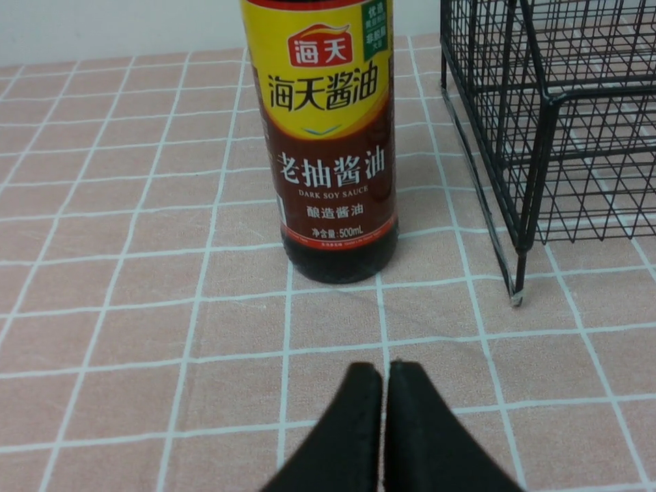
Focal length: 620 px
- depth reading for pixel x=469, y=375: 293 millimeters
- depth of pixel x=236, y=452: 276 millimeters
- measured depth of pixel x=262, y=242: 382 millimeters
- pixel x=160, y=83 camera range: 552 millimeters
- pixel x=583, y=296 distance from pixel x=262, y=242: 189 millimeters
